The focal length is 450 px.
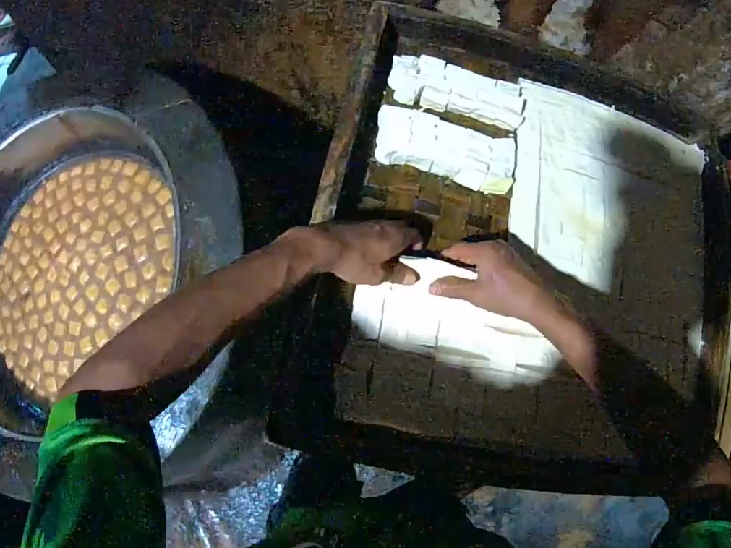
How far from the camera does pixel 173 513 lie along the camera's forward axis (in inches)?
51.70

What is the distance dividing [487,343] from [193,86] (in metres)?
0.900

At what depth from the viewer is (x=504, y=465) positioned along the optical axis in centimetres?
47.8

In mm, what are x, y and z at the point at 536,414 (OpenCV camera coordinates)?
(206, 167, 489)

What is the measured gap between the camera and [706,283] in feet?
1.863

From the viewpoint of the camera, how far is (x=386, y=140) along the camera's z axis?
0.556 meters

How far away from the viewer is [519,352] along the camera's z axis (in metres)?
0.508

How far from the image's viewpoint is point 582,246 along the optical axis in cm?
54.7

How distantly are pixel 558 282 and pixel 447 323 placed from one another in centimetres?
16.7

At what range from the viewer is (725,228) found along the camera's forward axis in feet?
1.935

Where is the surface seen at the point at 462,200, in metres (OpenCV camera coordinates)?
(0.127, -0.098, 0.573)

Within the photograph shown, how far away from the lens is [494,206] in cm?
57.6

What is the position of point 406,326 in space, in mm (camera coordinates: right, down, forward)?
(48, 61, 513)

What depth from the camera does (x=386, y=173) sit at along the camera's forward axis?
56.9 centimetres
